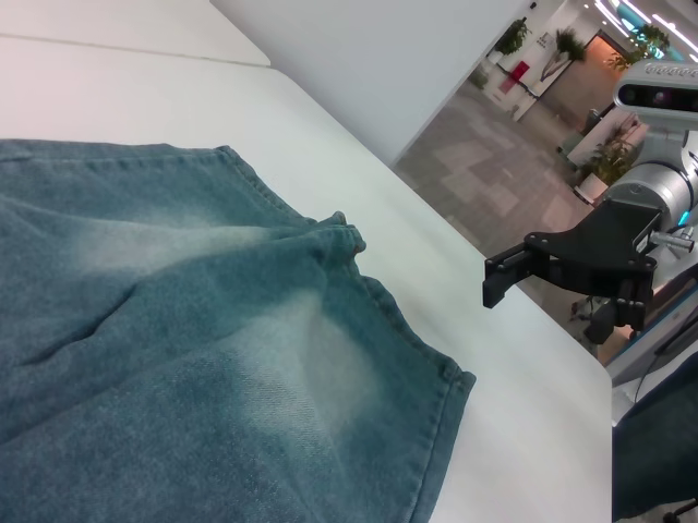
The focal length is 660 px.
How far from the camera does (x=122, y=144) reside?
0.461m

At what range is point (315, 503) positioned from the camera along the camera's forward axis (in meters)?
0.303

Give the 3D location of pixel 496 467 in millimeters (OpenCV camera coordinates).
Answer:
(107, 140, 461)

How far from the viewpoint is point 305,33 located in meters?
0.878

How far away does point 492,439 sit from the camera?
0.487 m

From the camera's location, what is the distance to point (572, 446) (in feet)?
1.850

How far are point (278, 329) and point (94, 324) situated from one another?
11.2 cm

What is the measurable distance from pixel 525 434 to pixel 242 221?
276 millimetres

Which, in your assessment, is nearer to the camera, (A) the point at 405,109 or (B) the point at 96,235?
(B) the point at 96,235

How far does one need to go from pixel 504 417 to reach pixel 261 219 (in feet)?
0.807

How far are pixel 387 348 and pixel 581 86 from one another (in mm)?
4986

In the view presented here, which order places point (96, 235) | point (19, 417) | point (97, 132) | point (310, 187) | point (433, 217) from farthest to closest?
point (433, 217) > point (310, 187) > point (97, 132) > point (96, 235) > point (19, 417)

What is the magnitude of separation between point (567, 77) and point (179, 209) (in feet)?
16.582

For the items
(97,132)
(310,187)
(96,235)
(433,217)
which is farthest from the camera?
(433,217)

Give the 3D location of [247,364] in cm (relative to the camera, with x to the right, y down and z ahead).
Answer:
(-4.5, 4.8, 31.7)

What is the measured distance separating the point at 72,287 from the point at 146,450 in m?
0.093

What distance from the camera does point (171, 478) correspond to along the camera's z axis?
25.5cm

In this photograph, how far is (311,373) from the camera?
1.344 feet

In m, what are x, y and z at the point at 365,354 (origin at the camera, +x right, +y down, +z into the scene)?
(0.017, 0.063, 0.466)

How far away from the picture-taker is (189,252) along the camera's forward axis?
15.38 inches

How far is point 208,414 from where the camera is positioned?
284mm

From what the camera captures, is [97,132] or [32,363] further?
[97,132]

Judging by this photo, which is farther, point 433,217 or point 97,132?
point 433,217
